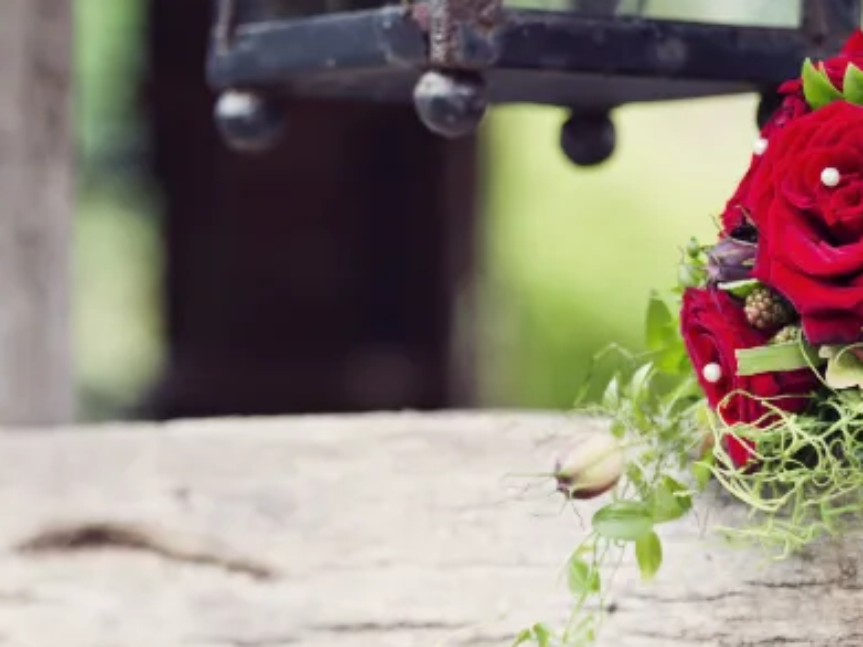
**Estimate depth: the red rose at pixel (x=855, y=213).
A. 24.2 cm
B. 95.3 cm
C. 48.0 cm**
B. 95.3 cm

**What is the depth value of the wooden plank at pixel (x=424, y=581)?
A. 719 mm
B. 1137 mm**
B. 1137 mm

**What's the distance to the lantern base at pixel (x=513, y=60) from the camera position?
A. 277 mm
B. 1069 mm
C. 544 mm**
B. 1069 mm

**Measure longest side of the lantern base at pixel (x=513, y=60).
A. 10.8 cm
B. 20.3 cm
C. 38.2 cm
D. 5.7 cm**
B. 20.3 cm

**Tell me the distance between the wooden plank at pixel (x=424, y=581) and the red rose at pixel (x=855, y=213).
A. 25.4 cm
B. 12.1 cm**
A. 25.4 cm

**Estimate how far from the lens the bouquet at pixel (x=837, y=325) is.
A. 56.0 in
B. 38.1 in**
B. 38.1 in

